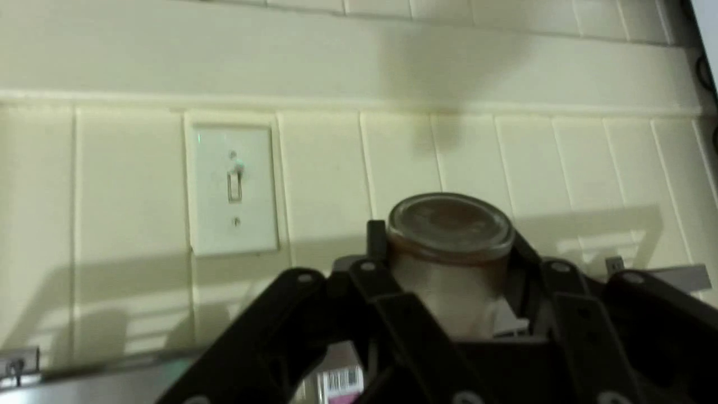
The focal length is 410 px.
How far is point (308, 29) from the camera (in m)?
0.421
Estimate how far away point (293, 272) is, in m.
0.119
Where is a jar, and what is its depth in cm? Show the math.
Position in the image: (450, 232)
Opposite edges: (390, 251), (505, 278)
Size in pixels = √((505 − 390)² + (278 − 251)²) = 118 px
Real size ≈ 4.1 cm
Depth = focal length × real size / size in pixels = 410 × 4.1 / 118 = 14.2 cm
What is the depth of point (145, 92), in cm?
35.5
